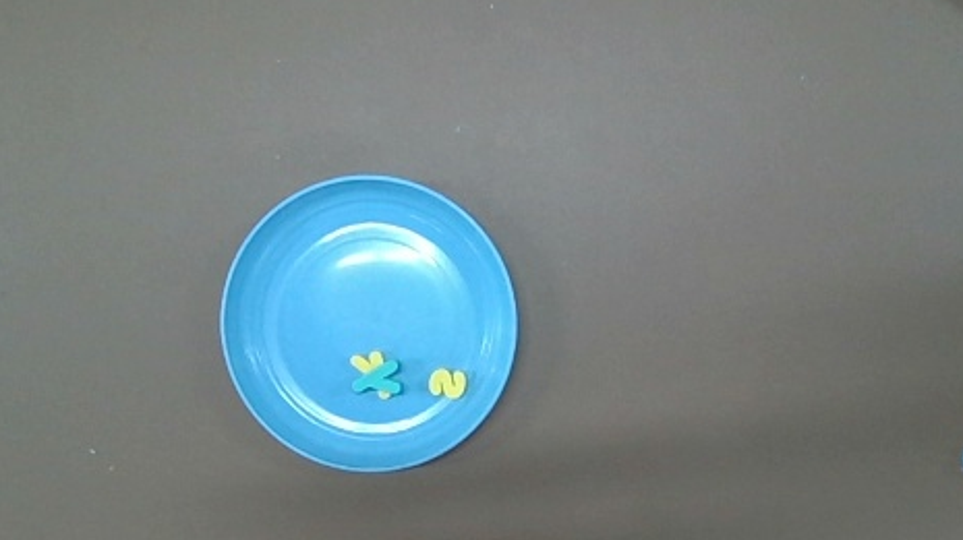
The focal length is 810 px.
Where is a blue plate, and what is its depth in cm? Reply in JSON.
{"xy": [367, 284], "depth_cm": 54.8}
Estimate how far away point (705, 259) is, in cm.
55.1
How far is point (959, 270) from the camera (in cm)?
55.0
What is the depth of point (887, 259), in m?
0.550
